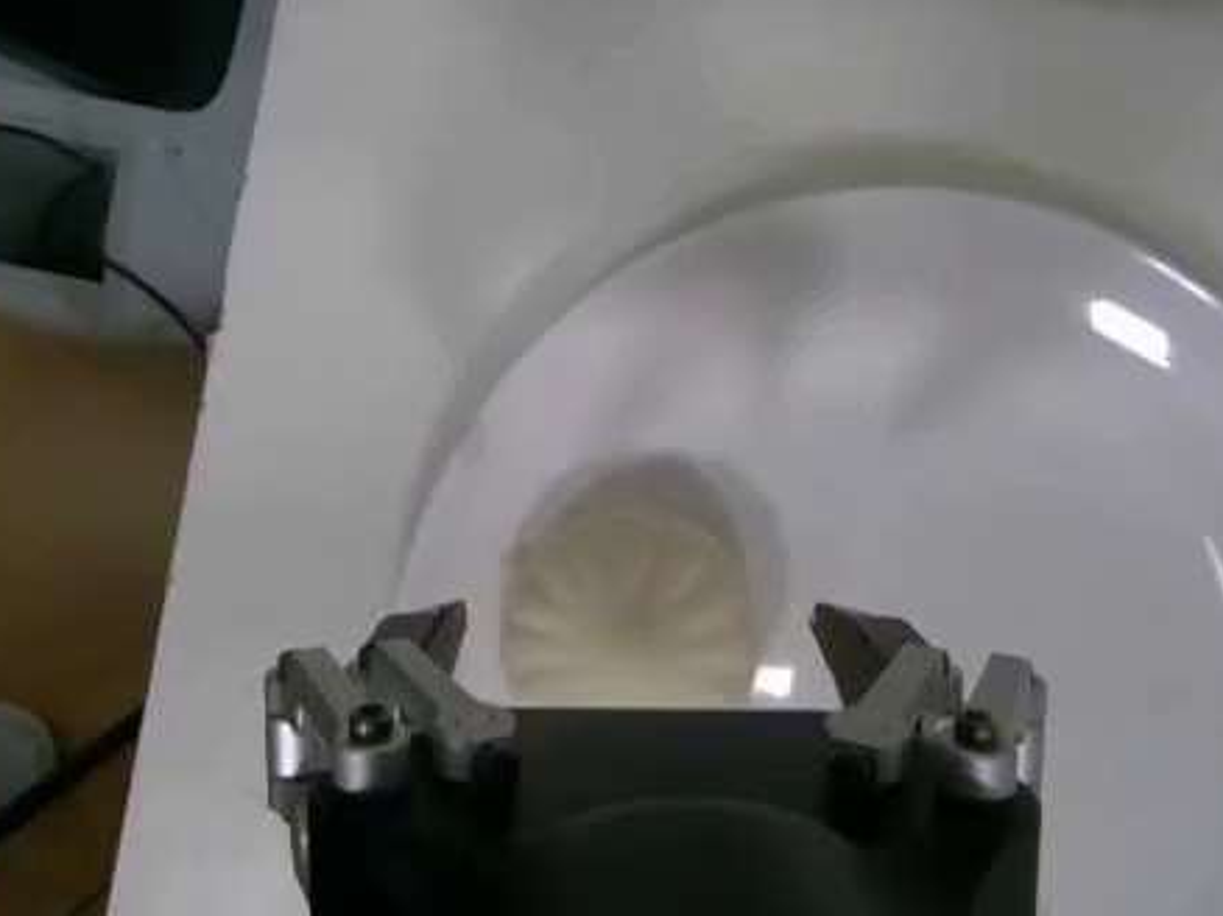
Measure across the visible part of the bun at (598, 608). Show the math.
Physical span ~ 7.8 cm
Edge pixels: (503, 608), (746, 608)
Apparent span = 746 - 503 = 243 px
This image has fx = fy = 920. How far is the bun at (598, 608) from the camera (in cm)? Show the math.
Distance = focal length * physical span / apparent span = 920 * 7.8 / 243 = 29.5 cm
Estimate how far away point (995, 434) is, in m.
0.30
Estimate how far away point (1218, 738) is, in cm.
29.1
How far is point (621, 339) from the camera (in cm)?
29.1
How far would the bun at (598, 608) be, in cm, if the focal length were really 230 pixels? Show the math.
Distance = focal length * physical span / apparent span = 230 * 7.8 / 243 = 7.4 cm
